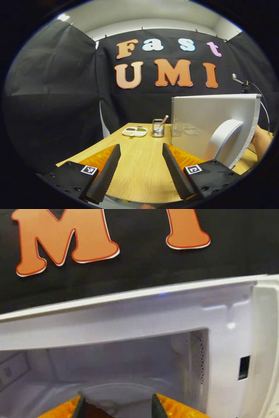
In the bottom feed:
- lens-to-pixel column 132, row 318 distance (mm): 125
- the microwave located at column 268, row 344 distance to camera (mm): 105
- pixel column 44, row 284 distance to camera (mm): 509
- pixel column 25, row 308 distance to camera (mm): 512
